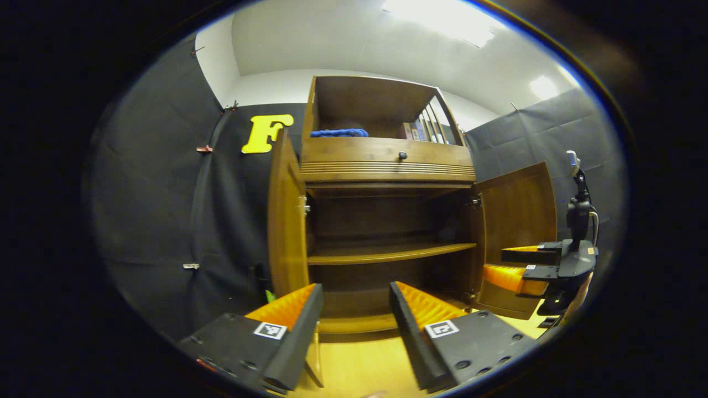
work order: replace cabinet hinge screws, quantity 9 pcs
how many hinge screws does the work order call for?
it calls for 9 pcs of hinge screws.

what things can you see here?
wooden cabinet, yellow letter f, blue cloth, books, gripper fingers, dark sheeting, ceiling lights

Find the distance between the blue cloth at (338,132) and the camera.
21 inches

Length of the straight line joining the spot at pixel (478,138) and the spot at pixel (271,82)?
76 inches

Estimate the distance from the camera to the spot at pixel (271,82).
45 inches

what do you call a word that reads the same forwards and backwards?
a palindrome

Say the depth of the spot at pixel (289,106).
41 inches

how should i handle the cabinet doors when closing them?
swing each one gently inward, keeping fingers and the gripper clear of the hinges and edges.

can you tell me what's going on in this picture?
a fisheye view shows a gripper with orange-lined fingers in front of an open wooden cabinet, with dark sheeting on the walls and a yellow letter hanging to the left.

